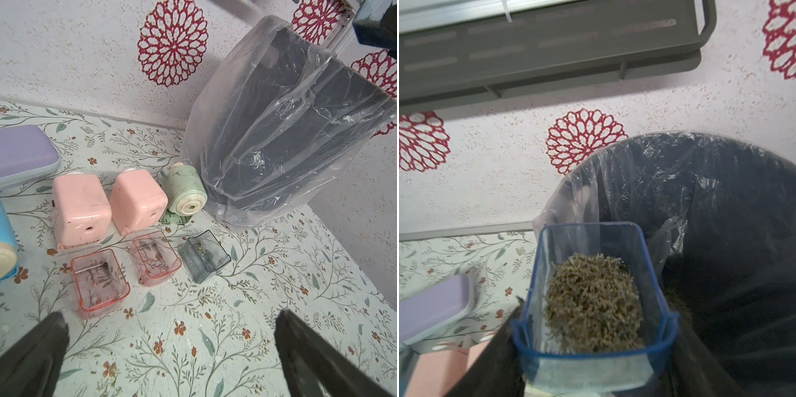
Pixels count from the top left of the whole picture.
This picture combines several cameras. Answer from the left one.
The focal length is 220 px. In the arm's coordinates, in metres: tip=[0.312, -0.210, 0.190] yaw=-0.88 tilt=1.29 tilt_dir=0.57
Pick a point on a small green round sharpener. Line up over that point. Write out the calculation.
Small green round sharpener: at (186, 192)
Where the gripper would land: (101, 386)
Offset right in the image ~ 0.058 m
Offset up in the image ~ 0.204 m
Image right, in the arm's axes = (cos(yaw), sin(yaw)) = (cos(-0.88), sin(-0.88)) = (0.637, -0.771)
Image up, in the arm's axes = (-sin(yaw), cos(yaw)) = (0.771, 0.637)
Move = offset right * image right + offset up * image up = 0.058 * (0.637, -0.771) + 0.204 * (0.771, 0.637) = (0.194, 0.085) m
Target = tip + move = (0.312, -0.210) + (0.194, 0.085) = (0.506, -0.125) m
Distance to move = sqrt(0.194**2 + 0.085**2) = 0.212 m
Lined up to begin with (within 0.02 m)? 0.212 >= 0.02, so no
